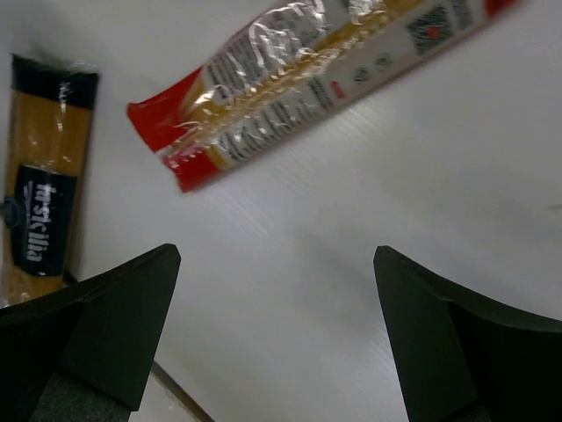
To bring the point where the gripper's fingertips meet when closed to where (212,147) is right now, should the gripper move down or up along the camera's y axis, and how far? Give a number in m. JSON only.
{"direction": "up", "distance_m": 0.064}

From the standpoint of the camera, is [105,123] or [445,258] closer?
[445,258]

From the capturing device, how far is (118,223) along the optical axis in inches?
12.98

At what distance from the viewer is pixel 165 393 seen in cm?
34.8

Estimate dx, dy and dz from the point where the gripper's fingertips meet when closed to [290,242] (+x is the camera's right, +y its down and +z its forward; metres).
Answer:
(0.007, 0.008, 0.129)

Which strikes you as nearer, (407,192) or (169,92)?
(407,192)

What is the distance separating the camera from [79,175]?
1.081 ft

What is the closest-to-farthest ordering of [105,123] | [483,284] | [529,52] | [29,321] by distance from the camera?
1. [29,321]
2. [529,52]
3. [483,284]
4. [105,123]

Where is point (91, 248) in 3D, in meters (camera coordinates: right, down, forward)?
(-0.199, 0.040, 0.345)

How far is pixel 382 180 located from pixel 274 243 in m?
0.099

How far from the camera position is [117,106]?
1.009 ft

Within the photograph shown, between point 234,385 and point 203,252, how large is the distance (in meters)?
0.130

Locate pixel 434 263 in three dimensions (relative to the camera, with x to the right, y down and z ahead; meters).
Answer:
(0.105, 0.039, 0.247)

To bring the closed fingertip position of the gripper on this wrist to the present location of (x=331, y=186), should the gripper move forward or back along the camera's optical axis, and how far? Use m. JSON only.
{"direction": "forward", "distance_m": 0.111}

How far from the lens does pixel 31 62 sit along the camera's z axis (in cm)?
31.1

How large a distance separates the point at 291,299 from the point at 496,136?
191 mm

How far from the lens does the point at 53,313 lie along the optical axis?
0.076 m

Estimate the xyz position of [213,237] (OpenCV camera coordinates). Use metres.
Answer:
(-0.065, 0.025, 0.299)

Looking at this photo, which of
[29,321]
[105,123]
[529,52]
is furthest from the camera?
[105,123]

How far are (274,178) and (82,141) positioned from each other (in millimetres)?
189

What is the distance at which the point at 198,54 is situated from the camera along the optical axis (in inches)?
10.85

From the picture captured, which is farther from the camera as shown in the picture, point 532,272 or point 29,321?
point 532,272

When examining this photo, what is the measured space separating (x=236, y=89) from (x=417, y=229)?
16.1cm

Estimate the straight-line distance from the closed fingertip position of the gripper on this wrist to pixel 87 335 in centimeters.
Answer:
7.9

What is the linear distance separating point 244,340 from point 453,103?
253 mm

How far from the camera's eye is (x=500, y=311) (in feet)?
0.259

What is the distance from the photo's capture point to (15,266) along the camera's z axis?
340 millimetres
